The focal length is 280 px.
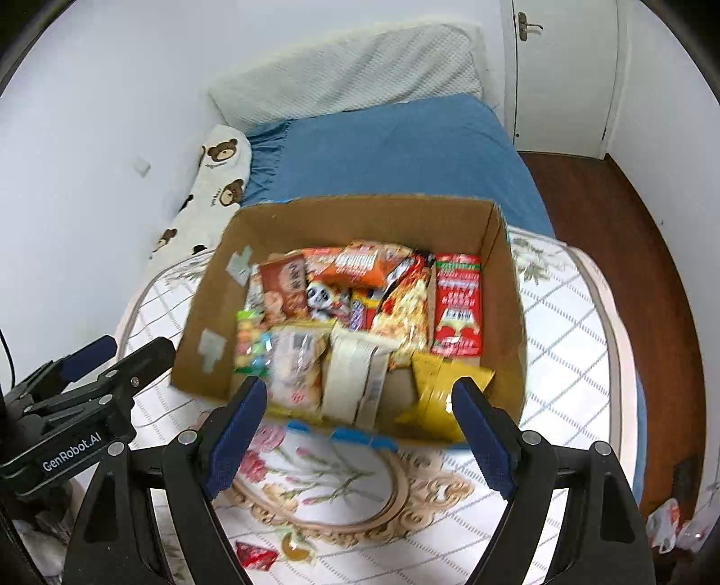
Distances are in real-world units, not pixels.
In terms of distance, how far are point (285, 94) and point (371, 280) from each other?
140.2 centimetres

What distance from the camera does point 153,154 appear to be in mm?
827

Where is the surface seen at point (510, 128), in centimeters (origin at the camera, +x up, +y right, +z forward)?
(103.6, 89.0, 122.7)

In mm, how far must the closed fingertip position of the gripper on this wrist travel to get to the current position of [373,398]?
149

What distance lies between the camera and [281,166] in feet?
3.549

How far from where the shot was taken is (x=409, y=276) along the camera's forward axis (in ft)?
1.020

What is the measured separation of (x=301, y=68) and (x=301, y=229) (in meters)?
1.250

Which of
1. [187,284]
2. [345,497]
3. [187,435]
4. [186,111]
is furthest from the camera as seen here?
[186,111]

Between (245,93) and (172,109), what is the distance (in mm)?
413

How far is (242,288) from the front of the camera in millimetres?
357

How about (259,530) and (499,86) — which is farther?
(499,86)

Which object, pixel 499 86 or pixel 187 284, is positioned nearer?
pixel 187 284

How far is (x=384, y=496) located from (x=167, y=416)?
33.2 centimetres

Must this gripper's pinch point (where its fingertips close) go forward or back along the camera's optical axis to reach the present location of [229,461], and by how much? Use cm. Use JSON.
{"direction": "back", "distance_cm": 5.5}

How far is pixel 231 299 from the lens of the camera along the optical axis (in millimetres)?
337

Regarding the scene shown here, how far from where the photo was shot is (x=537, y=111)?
1.064 metres

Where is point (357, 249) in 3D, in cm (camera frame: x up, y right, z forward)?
(5.7, -0.2, 29.3)

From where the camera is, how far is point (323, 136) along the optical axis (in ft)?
3.597

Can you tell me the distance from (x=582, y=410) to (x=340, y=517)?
306 mm

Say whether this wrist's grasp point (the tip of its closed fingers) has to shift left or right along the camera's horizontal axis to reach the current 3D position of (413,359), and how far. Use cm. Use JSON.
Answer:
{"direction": "right", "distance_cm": 5.2}

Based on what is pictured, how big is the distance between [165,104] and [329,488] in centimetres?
153.9

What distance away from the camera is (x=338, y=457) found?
0.280 meters

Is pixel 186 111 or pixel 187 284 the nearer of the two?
pixel 187 284

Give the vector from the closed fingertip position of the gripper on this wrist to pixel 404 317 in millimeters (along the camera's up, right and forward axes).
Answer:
(22, 45, 160)

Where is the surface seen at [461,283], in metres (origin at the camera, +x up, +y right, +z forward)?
(0.025, 0.121, 0.320)

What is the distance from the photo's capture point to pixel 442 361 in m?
0.260

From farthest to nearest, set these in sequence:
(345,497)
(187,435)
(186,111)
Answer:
(186,111)
(345,497)
(187,435)
